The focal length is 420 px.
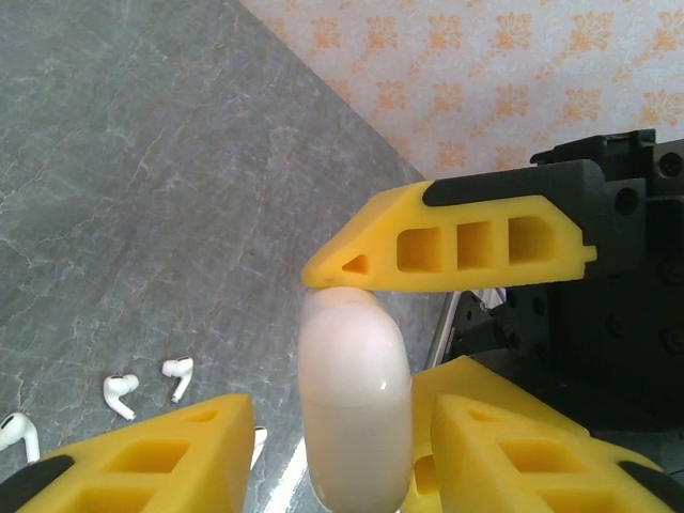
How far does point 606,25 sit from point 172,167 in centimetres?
56.0

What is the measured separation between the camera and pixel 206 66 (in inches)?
20.43

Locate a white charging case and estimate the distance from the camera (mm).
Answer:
[353, 385], 71 mm

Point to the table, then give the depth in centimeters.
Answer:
(128, 160), 39.1 centimeters

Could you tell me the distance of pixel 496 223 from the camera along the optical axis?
93mm

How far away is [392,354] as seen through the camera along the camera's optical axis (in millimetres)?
77

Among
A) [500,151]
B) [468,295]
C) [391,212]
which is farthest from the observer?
[500,151]

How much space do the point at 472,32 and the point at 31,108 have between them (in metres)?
0.546

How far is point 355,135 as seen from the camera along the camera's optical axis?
63.2cm

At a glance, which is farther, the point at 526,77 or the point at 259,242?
the point at 526,77

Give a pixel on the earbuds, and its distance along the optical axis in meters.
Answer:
(120, 393), 0.287 meters

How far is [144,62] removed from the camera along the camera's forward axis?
46.4 centimetres

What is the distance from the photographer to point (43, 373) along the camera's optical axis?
0.276 meters

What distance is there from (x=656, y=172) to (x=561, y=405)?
2.47 inches

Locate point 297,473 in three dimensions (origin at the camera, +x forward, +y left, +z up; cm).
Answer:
(33.8, 3.2, -17.5)

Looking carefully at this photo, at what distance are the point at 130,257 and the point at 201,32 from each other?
354 mm

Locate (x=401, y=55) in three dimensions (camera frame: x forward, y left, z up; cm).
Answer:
(64.5, -10.0, 31.2)

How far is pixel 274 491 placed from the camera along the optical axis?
0.321m

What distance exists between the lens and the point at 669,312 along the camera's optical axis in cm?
9.4

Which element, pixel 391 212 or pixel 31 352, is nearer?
pixel 391 212
